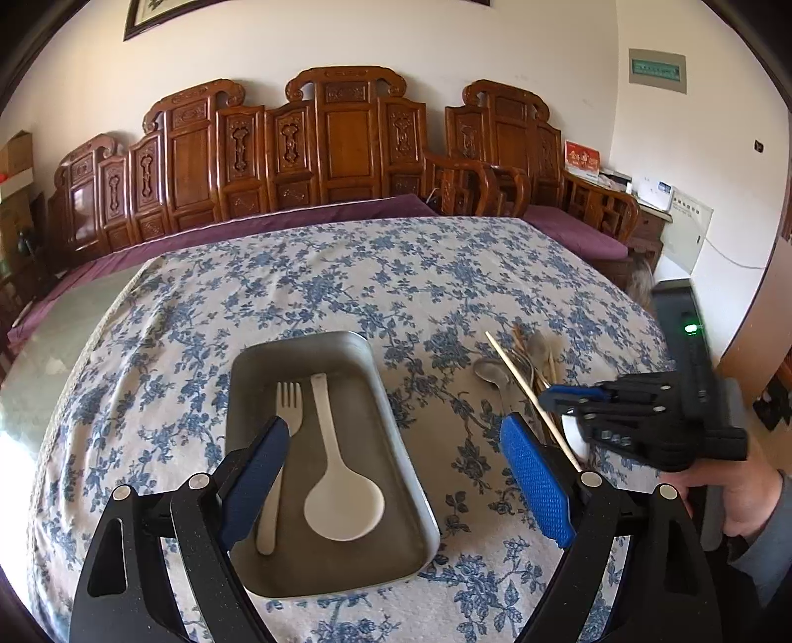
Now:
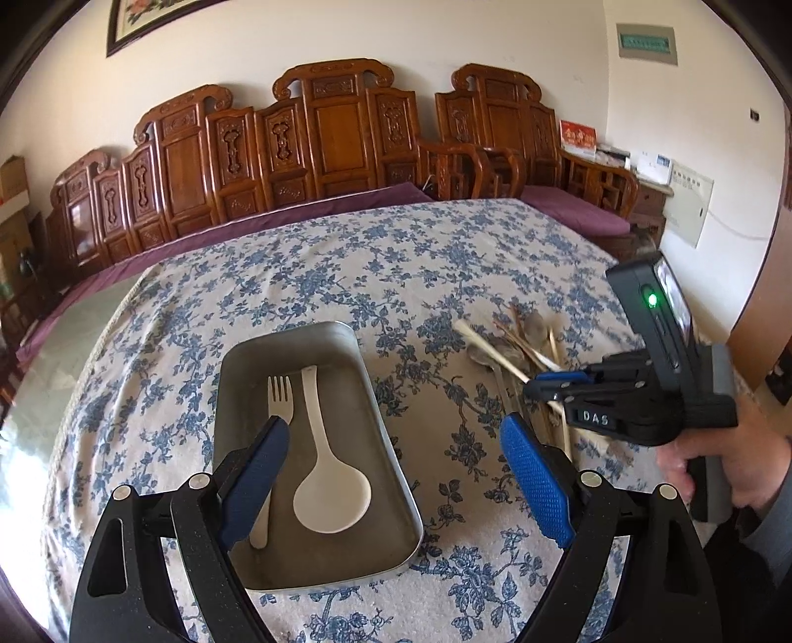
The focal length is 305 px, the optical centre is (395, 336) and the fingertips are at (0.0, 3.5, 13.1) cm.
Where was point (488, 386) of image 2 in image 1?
[493, 403]
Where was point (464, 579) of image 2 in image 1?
[469, 586]
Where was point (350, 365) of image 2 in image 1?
[359, 375]
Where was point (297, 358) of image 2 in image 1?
[307, 365]
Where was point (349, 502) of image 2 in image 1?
[362, 511]
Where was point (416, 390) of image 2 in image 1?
[423, 403]
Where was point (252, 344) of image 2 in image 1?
[262, 348]
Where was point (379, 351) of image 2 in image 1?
[387, 363]
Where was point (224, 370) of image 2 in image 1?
[233, 374]
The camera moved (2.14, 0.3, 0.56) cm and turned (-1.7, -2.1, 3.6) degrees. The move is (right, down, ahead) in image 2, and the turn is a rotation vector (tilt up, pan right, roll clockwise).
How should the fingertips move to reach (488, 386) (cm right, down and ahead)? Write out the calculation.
In image 1: (493, 403)
Lens distortion: small
Without the rotation = (493, 403) rotated by (1.7, 2.1, -3.6) degrees = (509, 388)
Disparity in x = 509 − 488 = 21 px
Pixels from centre = 509 − 395 = 114 px
Depth = (focal length × move right − pixels from centre × move ahead) / disparity = (305 × 2.14 − 114 × 0.56) / 21 = (652.7 − 63.84) / 21 = 588.86 / 21 = 28.0 cm
Right of the camera ≈ 8.9 cm
Down from the camera ≈ 4.8 cm
Offset = (right, down, depth) − fingertips = (8.9, 4.8, 28.0) − (0.0, 3.5, 13.1) = (8.9, 1.3, 14.9) cm
Between the fingers? no
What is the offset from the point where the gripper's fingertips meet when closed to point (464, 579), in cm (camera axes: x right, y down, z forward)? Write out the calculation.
In image 1: (469, 586)
Lens distortion: too large to triangulate
Depth by eye ≈ 15.0 cm
Right of the camera ≈ 4.6 cm
Down from the camera ≈ 16.0 cm
Offset = (right, down, depth) − fingertips = (4.6, 16.0, 15.0) − (0.0, 3.5, 13.1) = (4.6, 12.5, 1.9) cm
Between the fingers? no
